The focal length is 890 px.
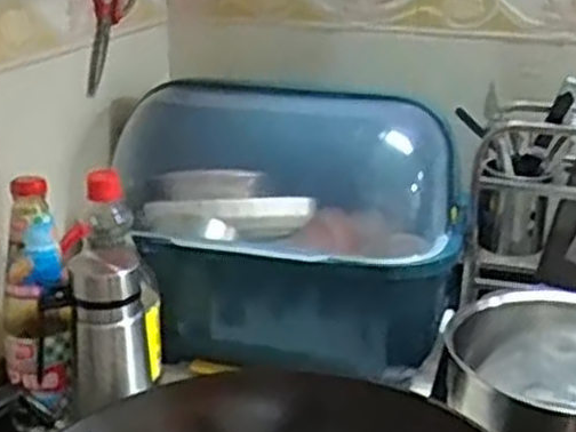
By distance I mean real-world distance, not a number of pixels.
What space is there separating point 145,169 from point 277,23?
0.29 meters

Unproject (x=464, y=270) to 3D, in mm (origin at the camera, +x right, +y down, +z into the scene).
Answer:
(215, 66, 1081)

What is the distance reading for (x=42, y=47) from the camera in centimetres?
92.7

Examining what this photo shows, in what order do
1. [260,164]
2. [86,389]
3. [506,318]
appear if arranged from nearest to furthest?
[86,389], [506,318], [260,164]

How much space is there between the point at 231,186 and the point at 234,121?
0.09 meters

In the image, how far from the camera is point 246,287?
3.094 feet

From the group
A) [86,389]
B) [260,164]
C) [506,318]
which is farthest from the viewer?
[260,164]

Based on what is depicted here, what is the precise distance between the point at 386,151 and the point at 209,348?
299 mm

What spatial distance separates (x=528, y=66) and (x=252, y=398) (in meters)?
0.66

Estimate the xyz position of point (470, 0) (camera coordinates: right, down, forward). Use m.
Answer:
(0.234, -0.276, 1.139)

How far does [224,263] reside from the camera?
94.0cm

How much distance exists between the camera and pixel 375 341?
3.052 feet

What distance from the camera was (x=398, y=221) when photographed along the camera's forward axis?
981 mm

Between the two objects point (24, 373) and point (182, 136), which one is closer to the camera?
point (24, 373)

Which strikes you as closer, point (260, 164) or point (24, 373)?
point (24, 373)

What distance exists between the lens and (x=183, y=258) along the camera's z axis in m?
0.96

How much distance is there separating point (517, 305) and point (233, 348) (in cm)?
31.5

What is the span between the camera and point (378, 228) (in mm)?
1021

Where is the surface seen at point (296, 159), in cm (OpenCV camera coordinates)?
(1.0, -6.6, 103.8)

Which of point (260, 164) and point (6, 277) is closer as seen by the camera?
point (6, 277)

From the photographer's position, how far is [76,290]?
811mm

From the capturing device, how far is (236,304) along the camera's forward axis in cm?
96.4

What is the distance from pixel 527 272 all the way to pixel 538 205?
4.41 inches
